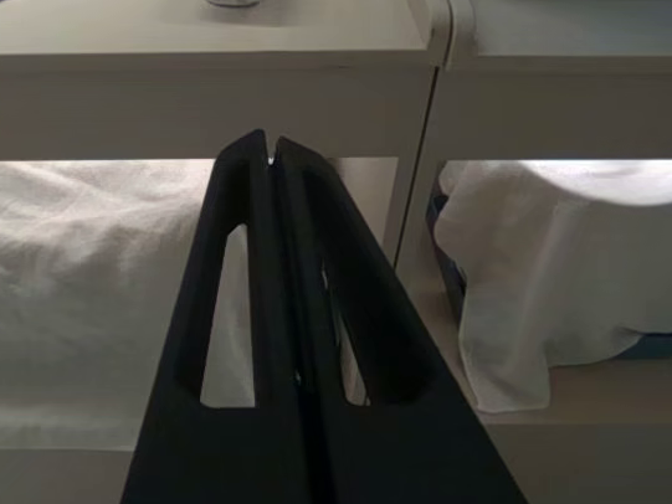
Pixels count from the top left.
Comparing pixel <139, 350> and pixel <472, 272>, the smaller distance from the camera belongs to pixel <139, 350>.
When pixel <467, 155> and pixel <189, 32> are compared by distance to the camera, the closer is pixel <189, 32>.
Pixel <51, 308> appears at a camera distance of 84.4 centimeters.
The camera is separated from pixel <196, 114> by 58.0 centimeters.
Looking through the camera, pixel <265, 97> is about 57.9 centimeters away.
